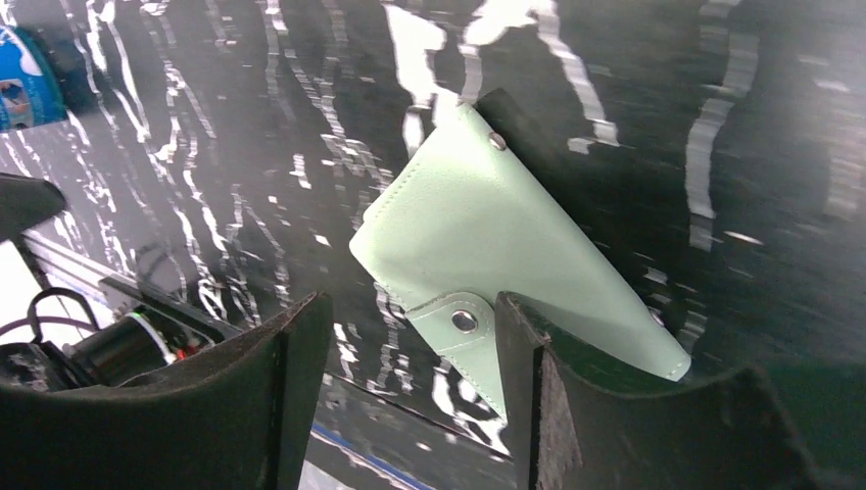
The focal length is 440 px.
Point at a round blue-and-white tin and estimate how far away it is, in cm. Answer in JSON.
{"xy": [31, 99], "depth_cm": 28.8}
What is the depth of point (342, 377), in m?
0.268
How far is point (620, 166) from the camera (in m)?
0.126
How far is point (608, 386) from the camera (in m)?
0.068
